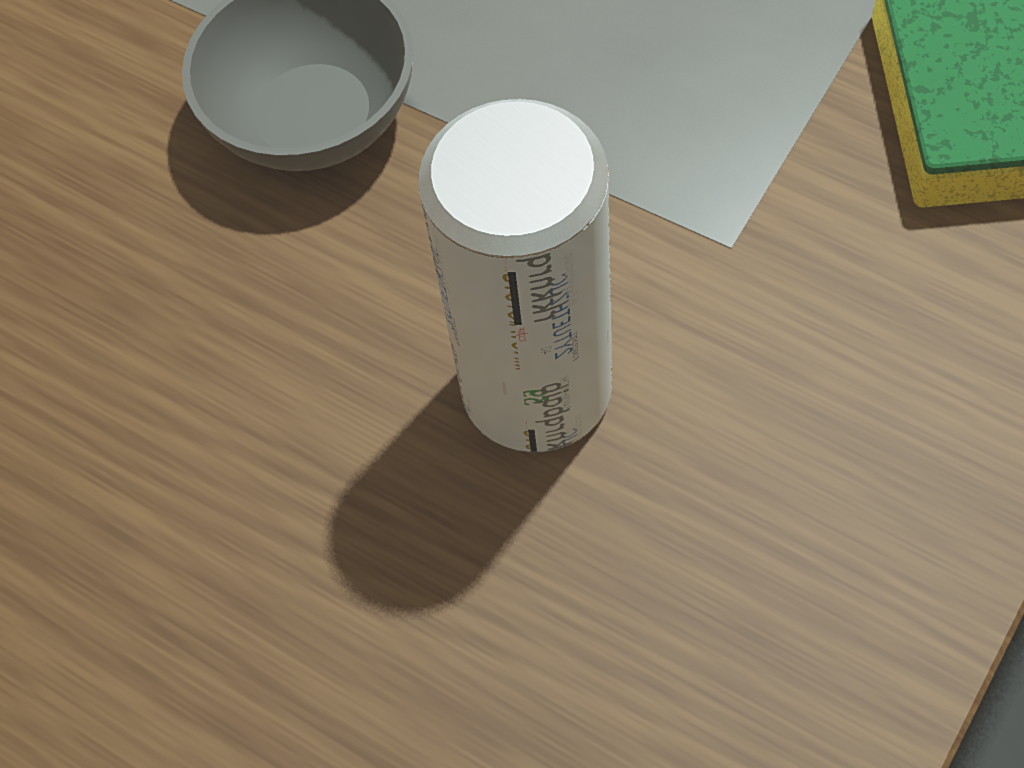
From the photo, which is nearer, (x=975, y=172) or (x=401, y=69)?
(x=975, y=172)

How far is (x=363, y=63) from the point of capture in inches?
23.79

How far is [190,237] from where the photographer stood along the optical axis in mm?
581

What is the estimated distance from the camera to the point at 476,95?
0.603 metres

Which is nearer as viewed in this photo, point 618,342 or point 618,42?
point 618,342

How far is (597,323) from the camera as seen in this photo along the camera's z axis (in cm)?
47.1

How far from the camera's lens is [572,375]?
484 mm

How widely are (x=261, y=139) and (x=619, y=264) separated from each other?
0.489 feet

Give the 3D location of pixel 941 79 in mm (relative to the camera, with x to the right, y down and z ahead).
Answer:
(157, -111, 558)

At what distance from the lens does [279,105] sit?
0.602 meters

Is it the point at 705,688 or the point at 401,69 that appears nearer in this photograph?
the point at 705,688

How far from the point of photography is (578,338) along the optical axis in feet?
1.529

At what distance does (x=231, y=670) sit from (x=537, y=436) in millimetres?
127

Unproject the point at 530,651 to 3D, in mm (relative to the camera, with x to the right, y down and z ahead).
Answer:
(6, 87, 497)

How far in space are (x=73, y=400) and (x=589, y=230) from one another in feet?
0.744

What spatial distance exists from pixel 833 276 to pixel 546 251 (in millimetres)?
176

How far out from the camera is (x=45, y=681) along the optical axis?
19.82 inches
